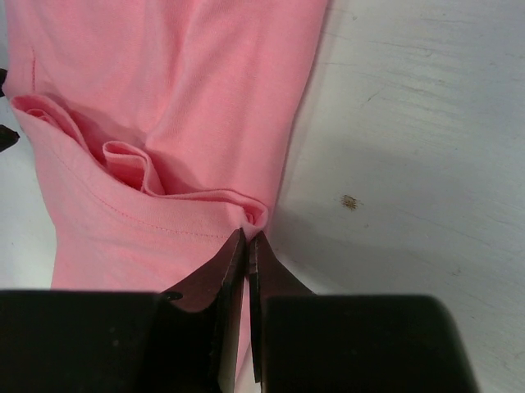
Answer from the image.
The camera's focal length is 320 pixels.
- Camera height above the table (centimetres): 12
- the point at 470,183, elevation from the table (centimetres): 0
